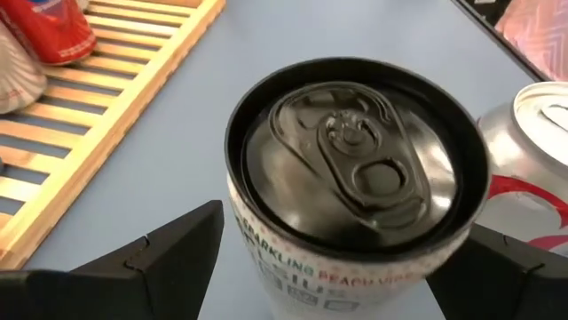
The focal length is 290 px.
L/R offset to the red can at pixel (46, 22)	left: 24.1 cm
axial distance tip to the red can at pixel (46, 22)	20.2 cm
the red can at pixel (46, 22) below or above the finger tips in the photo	above
